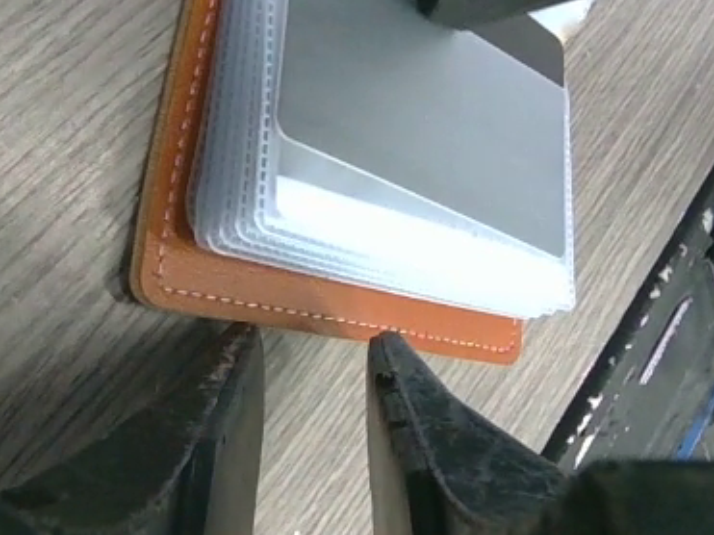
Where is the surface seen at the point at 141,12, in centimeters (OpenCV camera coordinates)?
(-3.4, -4.0, 12.8)

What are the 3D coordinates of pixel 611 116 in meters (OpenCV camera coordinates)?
(0.071, -0.042, 0.234)

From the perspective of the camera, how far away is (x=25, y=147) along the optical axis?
0.388 feet

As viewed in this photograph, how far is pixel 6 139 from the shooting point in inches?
4.56

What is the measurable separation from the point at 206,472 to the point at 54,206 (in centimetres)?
5.9

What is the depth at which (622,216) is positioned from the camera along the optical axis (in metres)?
0.246

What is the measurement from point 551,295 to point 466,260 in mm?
28

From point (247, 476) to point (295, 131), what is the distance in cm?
5.3

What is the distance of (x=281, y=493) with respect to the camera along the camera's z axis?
0.163 m

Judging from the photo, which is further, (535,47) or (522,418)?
(522,418)

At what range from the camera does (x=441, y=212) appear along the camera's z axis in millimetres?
153

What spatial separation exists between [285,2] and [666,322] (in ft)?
0.629

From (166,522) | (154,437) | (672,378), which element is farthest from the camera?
(672,378)

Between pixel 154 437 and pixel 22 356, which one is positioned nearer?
pixel 154 437

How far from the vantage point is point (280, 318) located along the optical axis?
152 mm

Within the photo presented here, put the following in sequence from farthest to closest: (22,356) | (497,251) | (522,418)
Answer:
(522,418) > (497,251) > (22,356)

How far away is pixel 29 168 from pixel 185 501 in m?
0.066

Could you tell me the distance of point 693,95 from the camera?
0.883ft

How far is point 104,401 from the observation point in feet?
0.436

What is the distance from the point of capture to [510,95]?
17.1cm

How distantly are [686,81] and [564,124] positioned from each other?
10.1 cm

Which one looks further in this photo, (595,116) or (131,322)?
(595,116)

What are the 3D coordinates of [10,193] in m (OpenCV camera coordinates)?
(-0.050, -0.011, 0.117)
